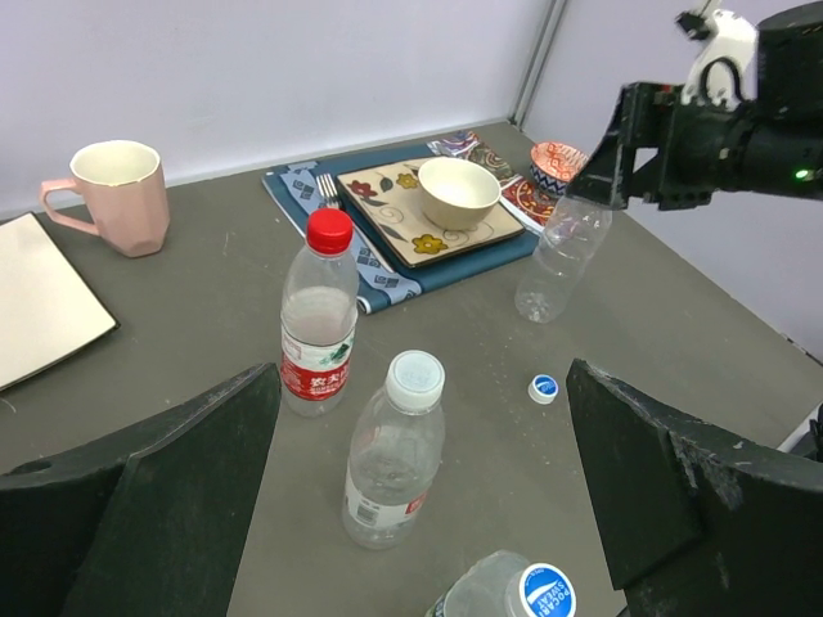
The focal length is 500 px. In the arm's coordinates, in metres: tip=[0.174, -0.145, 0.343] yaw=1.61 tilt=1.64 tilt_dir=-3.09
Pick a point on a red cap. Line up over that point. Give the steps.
Red cap: at (329, 230)
Where the gripper would land: below the picture
Offset right in the picture: about -0.047 m
Offset up in the picture: about 0.185 m
Picture right, in the arm's axes = (cos(yaw), sin(yaw)) = (cos(1.61), sin(1.61)) = (-0.039, 0.999)
Picture up, in the arm's axes = (-sin(yaw), cos(yaw)) = (-0.999, -0.039)
Move = offset right * picture right + offset up * picture up = -0.047 * (-0.039, 0.999) + 0.185 * (-0.999, -0.039) = (-0.183, -0.054) m
Goal = tip + move = (0.174, -0.145) + (-0.183, -0.054) = (-0.009, -0.199) m
Distance to move = sqrt((-0.183)^2 + (-0.054)^2) = 0.191 m
Lined up already (within 0.02 m)? 0.191 >= 0.02, so no
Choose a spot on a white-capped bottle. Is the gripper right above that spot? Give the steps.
White-capped bottle: at (399, 437)
Where the gripper would land: below the picture
Offset right in the picture: about 0.014 m
Offset up in the picture: about 0.066 m
Picture right, in the arm's axes = (cos(yaw), sin(yaw)) = (cos(1.61), sin(1.61)) = (-0.039, 0.999)
Picture up, in the arm's axes = (-sin(yaw), cos(yaw)) = (-0.999, -0.039)
Move = offset right * picture right + offset up * picture up = 0.014 * (-0.039, 0.999) + 0.066 * (-0.999, -0.039) = (-0.066, 0.011) m
Goal = tip + move = (0.174, -0.145) + (-0.066, 0.011) = (0.108, -0.134) m
Distance to move = sqrt((-0.066)^2 + 0.011^2) = 0.067 m
Lined up (within 0.02 m)? 0.067 >= 0.02, so no
